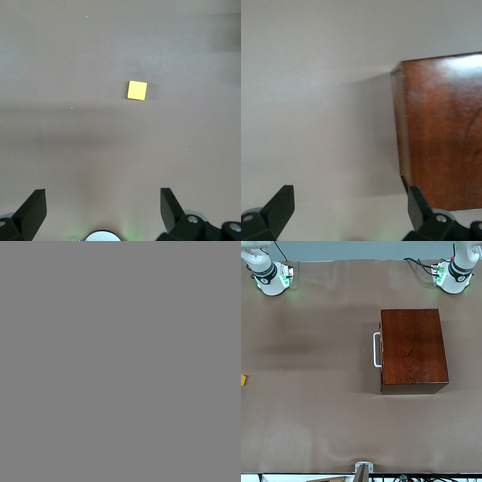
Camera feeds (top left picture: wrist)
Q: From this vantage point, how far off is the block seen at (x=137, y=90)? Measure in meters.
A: Around 0.561 m
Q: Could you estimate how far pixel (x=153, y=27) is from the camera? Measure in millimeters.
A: Around 562 mm
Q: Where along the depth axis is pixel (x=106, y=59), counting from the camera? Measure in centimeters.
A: Around 58.7 cm
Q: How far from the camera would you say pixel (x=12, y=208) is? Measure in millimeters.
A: Around 714 mm
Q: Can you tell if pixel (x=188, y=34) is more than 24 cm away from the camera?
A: Yes
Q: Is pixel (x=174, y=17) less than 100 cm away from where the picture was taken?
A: Yes
